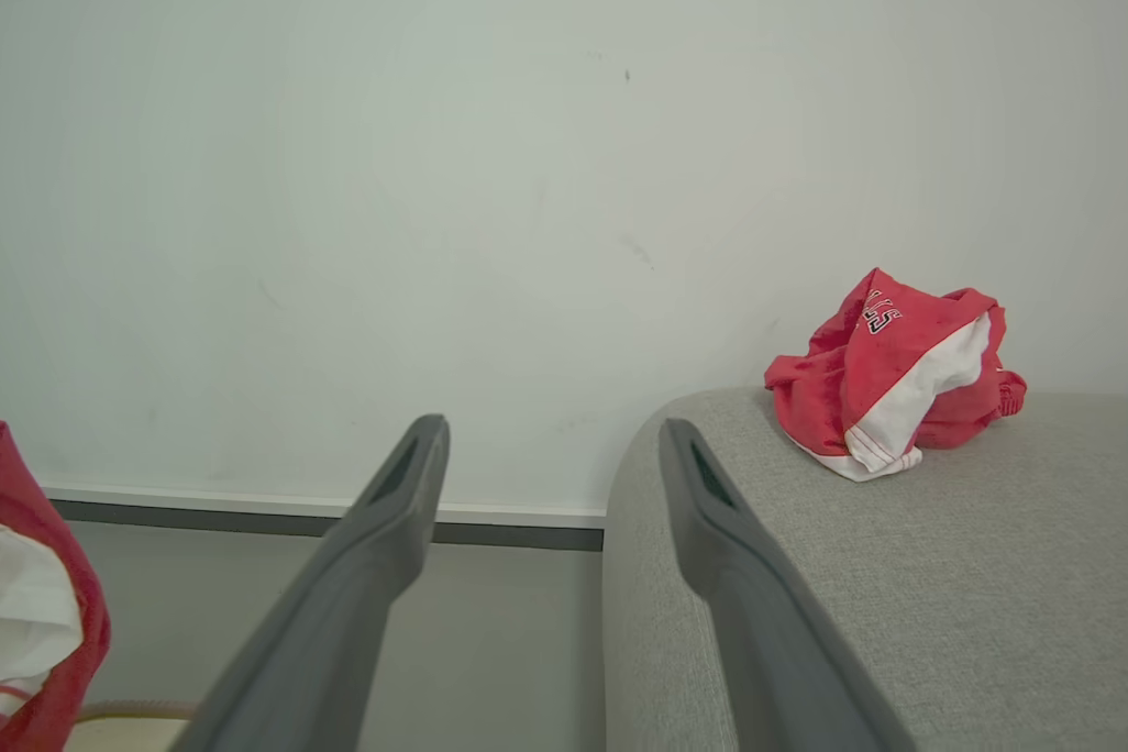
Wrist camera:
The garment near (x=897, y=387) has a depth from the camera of 32.5 centimeters.
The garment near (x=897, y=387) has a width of 16.3 centimeters.
